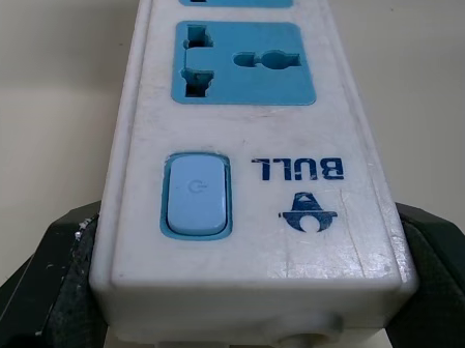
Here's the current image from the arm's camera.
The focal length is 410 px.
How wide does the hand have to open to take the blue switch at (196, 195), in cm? Just about 1.3 cm.
